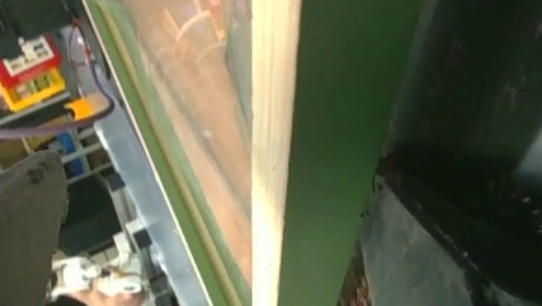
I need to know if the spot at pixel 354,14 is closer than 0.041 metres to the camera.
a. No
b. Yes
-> a
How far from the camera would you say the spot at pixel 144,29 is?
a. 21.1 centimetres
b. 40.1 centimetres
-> b
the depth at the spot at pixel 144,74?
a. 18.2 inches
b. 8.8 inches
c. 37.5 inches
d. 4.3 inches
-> a
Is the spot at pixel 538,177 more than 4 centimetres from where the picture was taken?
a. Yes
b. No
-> a
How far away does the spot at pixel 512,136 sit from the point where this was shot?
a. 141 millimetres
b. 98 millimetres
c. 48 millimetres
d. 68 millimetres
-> b
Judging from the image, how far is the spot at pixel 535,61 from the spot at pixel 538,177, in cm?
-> 1.9 centimetres
